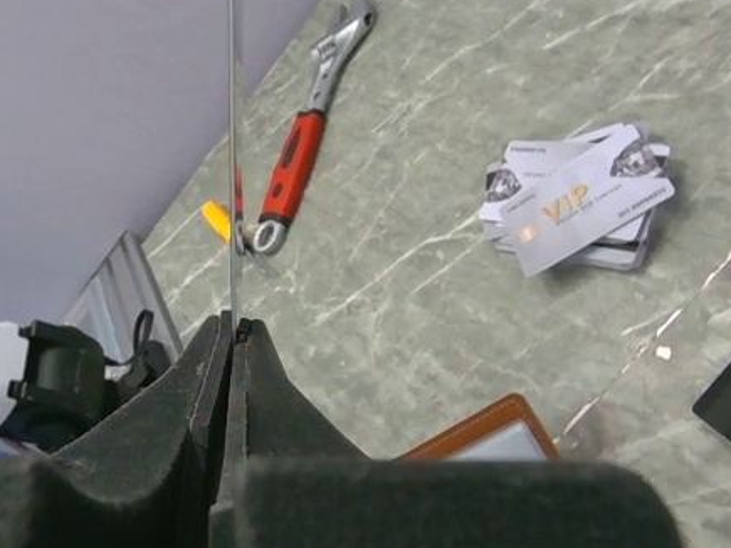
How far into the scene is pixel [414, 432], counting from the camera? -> 0.445 m.
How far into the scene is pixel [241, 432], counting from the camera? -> 0.086 m.
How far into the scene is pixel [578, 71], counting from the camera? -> 0.473 m.
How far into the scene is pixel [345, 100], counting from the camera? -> 0.633 m.
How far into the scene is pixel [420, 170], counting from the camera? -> 0.532 m.
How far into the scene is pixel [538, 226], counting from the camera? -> 0.424 m.
